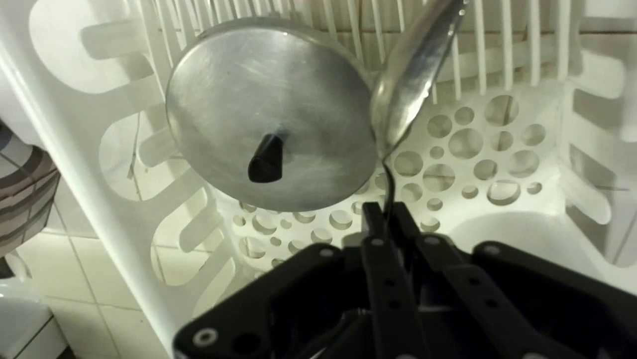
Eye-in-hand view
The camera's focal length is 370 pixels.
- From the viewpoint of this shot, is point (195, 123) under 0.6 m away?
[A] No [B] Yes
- B
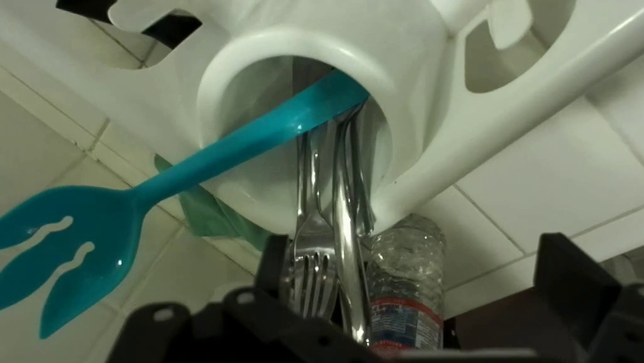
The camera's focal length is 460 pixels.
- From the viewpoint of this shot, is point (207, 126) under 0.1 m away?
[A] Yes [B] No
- B
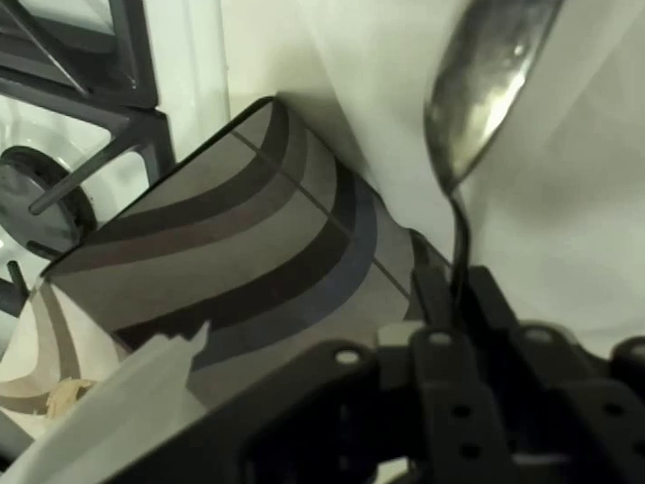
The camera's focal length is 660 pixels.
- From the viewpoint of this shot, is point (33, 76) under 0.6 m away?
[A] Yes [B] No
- A
